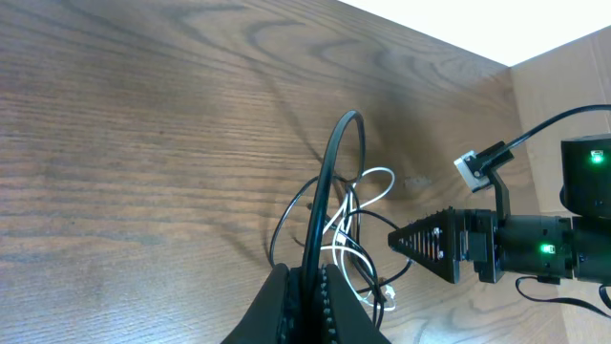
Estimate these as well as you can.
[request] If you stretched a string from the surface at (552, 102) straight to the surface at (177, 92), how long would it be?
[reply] I'd say 0.903 m.
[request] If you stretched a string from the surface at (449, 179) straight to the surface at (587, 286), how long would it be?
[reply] I'd say 0.502 m.
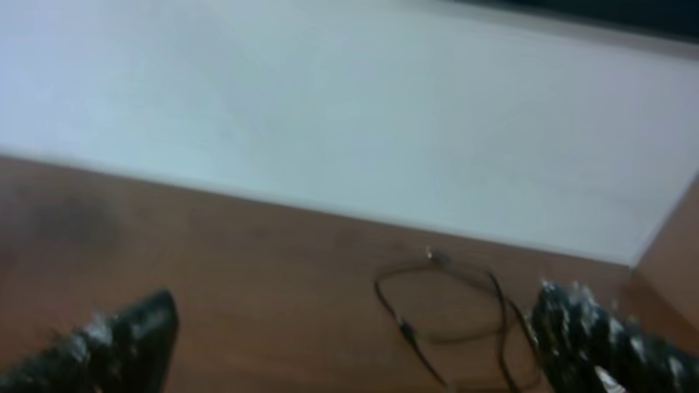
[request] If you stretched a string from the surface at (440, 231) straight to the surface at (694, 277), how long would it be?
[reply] I'd say 0.400 m.
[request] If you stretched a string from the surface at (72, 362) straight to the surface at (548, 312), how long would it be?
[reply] I'd say 0.102 m.
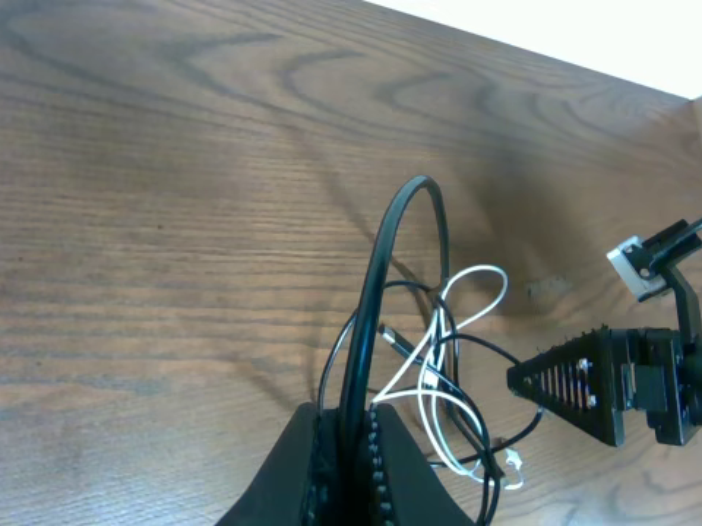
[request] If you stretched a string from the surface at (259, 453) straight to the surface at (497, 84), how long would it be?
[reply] I'd say 0.480 m.
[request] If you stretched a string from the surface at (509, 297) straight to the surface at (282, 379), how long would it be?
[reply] I'd say 0.263 m.
